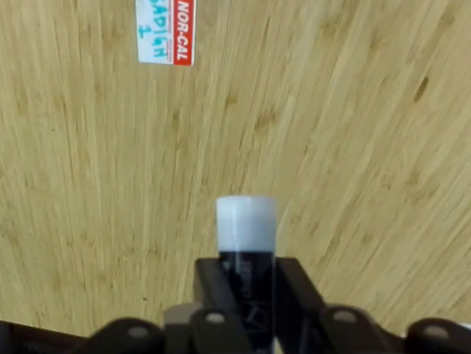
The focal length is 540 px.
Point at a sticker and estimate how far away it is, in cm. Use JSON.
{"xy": [164, 6], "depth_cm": 33.7}
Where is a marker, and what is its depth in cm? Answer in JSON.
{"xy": [244, 211], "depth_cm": 16.8}
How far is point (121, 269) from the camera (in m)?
0.572
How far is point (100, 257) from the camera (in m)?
0.559
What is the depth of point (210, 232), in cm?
49.9
